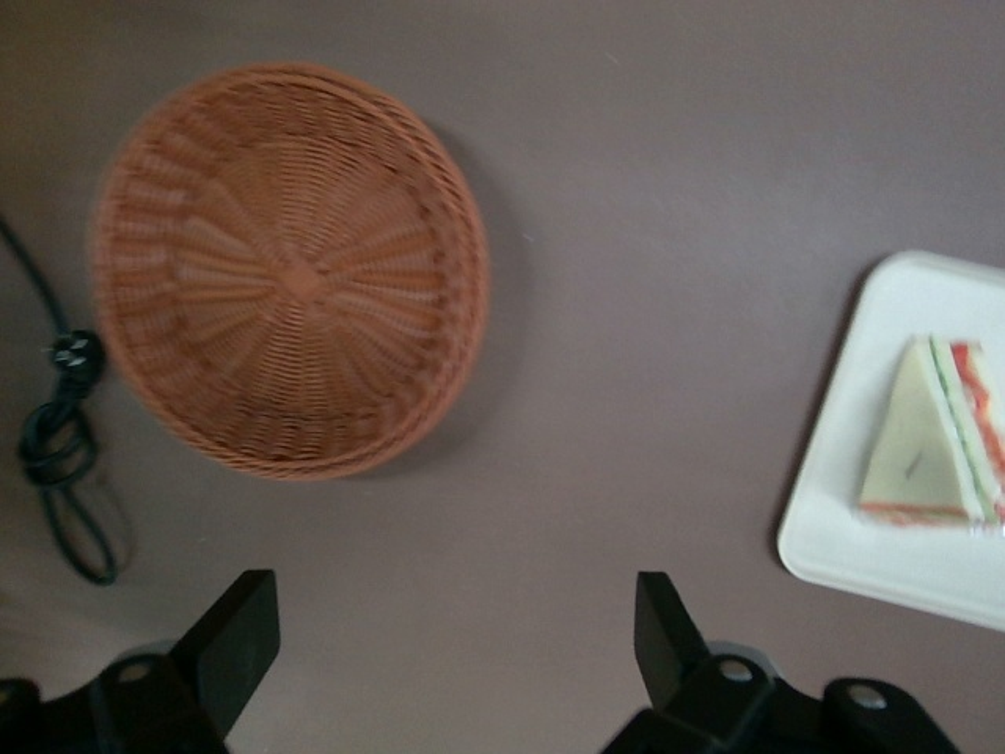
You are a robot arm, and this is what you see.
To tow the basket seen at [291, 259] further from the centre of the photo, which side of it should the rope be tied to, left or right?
Left

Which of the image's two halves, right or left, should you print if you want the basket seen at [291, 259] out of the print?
Right

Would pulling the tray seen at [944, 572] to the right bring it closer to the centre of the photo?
No

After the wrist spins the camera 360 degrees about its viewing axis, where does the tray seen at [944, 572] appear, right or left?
Right

